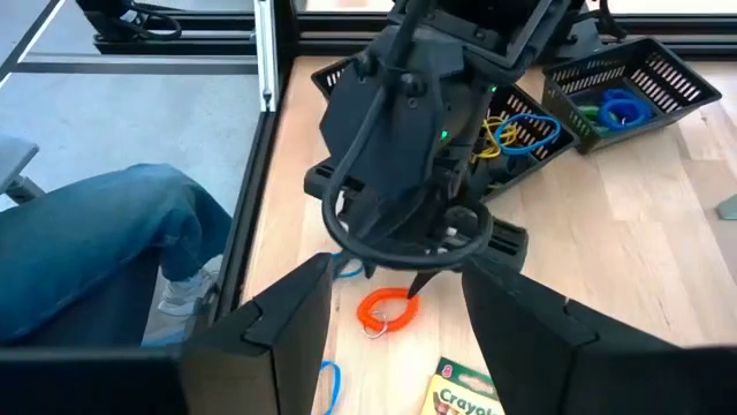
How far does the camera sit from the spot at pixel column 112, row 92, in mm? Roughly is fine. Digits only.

1685

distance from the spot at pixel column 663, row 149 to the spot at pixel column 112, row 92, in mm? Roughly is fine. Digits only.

2006

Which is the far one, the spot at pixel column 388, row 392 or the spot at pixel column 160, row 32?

spot at pixel column 160, row 32

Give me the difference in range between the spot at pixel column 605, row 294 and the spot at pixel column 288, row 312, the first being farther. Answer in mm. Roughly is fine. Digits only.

285

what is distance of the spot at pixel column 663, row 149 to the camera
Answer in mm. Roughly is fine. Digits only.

434

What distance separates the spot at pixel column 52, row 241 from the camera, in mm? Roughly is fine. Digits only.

635

